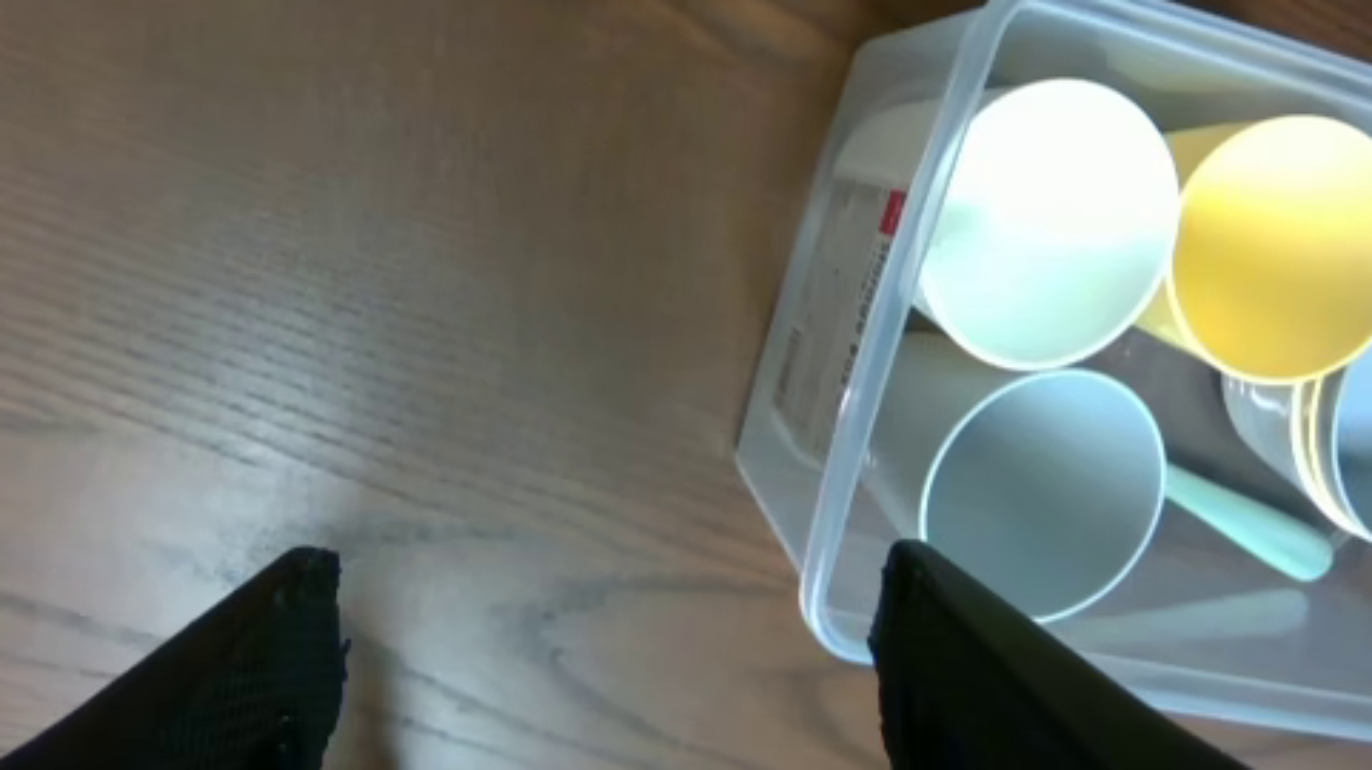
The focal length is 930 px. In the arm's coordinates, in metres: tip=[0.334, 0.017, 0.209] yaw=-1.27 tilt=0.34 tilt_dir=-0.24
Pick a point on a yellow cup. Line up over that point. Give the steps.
Yellow cup: at (1276, 303)
Going straight down, the gripper lands at: (466, 257)
Offset right in the picture ≈ 0.232 m
Offset up in the picture ≈ -0.005 m
Picture right, in the arm's axes = (cos(yaw), sin(yaw)) = (cos(-1.27), sin(-1.27)) = (0.296, -0.955)
Picture up, in the arm's axes = (-sin(yaw), cos(yaw)) = (0.955, 0.296)
Move = offset right * picture right + offset up * picture up = 0.232 * (0.296, -0.955) + (-0.005) * (0.955, 0.296) = (0.064, -0.223) m
Goal = tip + move = (0.334, 0.017) + (0.064, -0.223) = (0.398, -0.206) m
Distance to move = sqrt(0.064^2 + (-0.223)^2) = 0.232 m
Lined up before the move (within 0.02 m)? 0.232 >= 0.02, so no
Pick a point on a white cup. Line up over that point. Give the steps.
White cup: at (1016, 457)
Going straight down, the gripper lands at: (466, 257)
Offset right in the picture ≈ 0.168 m
Offset up in the picture ≈ -0.058 m
Picture right, in the arm's axes = (cos(yaw), sin(yaw)) = (cos(-1.27), sin(-1.27)) = (0.296, -0.955)
Picture up, in the arm's axes = (-sin(yaw), cos(yaw)) = (0.955, 0.296)
Move = offset right * picture right + offset up * picture up = 0.168 * (0.296, -0.955) + (-0.058) * (0.955, 0.296) = (-0.006, -0.178) m
Goal = tip + move = (0.334, 0.017) + (-0.006, -0.178) = (0.328, -0.161) m
Distance to move = sqrt((-0.006)^2 + (-0.178)^2) = 0.178 m
Lined up before the move (within 0.02 m)? 0.178 >= 0.02, so no
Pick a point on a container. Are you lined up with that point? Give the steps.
Container: at (1344, 657)
Going straight down, the gripper lands at: (466, 257)
Offset right in the picture ≈ 0.323 m
Offset up in the picture ≈ -0.151 m
Picture right, in the arm's axes = (cos(yaw), sin(yaw)) = (cos(-1.27), sin(-1.27)) = (0.296, -0.955)
Picture up, in the arm's axes = (-sin(yaw), cos(yaw)) = (0.955, 0.296)
Move = offset right * picture right + offset up * picture up = 0.323 * (0.296, -0.955) + (-0.151) * (0.955, 0.296) = (-0.049, -0.353) m
Goal = tip + move = (0.334, 0.017) + (-0.049, -0.353) = (0.285, -0.336) m
Distance to move = sqrt((-0.049)^2 + (-0.353)^2) = 0.356 m
Lined up (within 0.02 m)? 0.356 >= 0.02, so no
